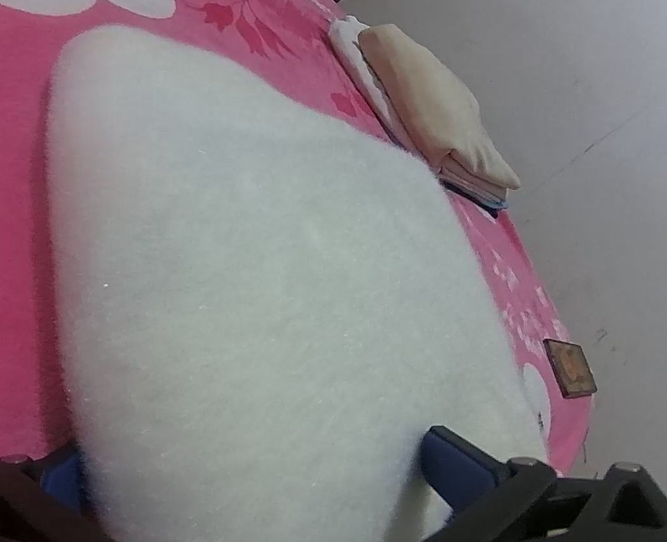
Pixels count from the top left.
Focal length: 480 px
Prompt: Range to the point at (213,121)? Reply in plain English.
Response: From the viewpoint of this photo, the point at (213,121) is 178 millimeters away.

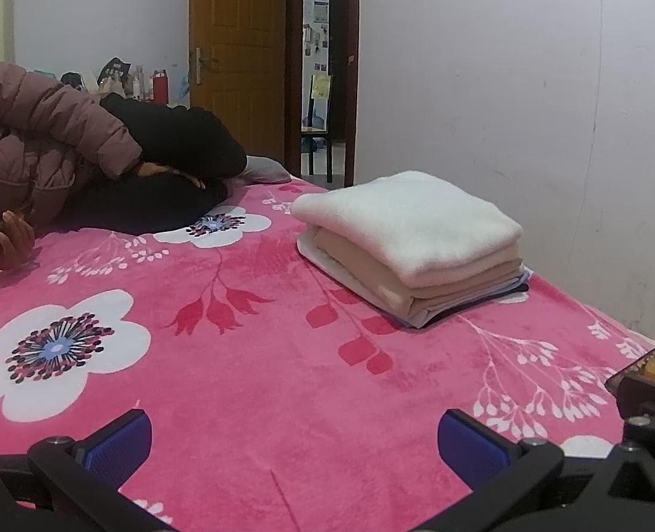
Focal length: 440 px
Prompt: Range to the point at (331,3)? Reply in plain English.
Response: From the viewpoint of this photo, the point at (331,3) is 4291 millimeters away.

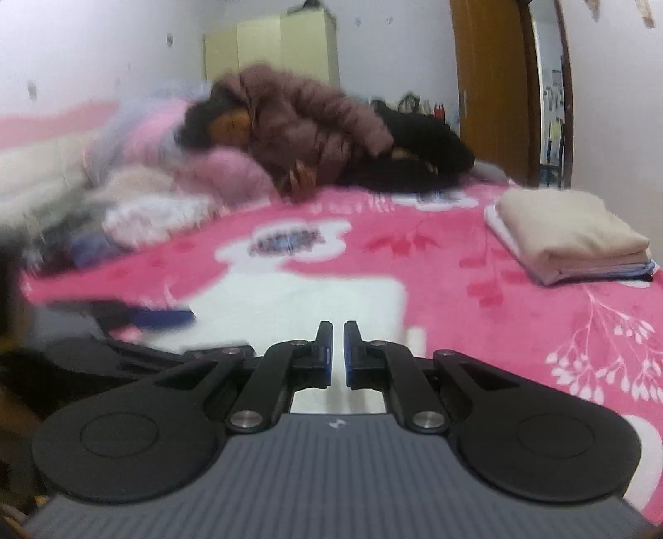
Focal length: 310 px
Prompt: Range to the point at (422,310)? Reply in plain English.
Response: From the viewpoint of this photo, the point at (422,310) is 337 millimeters away.

